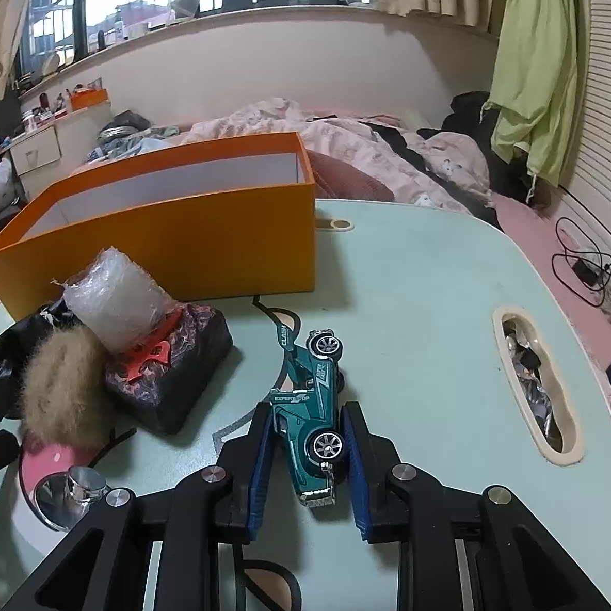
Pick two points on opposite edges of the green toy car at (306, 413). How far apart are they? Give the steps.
Physical size ≈ 2.3 cm
Endpoints: (272, 415), (338, 412)
Size in the image = √((338 − 272)² + (415 − 412)²) = 66 px
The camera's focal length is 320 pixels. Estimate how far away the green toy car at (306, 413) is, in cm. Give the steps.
Distance from the camera = focal length × physical size ÷ size in the image = 320 × 2.3 ÷ 66 = 11.2 cm
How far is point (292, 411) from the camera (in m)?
0.10
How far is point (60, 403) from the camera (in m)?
0.09
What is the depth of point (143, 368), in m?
0.11
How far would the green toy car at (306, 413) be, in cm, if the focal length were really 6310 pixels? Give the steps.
Distance from the camera = focal length × physical size ÷ size in the image = 6310 × 2.3 ÷ 66 = 219.9 cm
